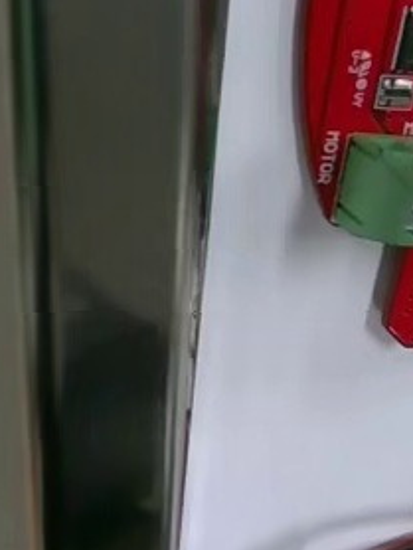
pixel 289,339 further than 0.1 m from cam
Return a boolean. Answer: True
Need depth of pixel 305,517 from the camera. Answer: 0.149 m
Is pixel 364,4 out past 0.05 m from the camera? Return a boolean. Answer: True
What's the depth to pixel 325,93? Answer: 0.112 m
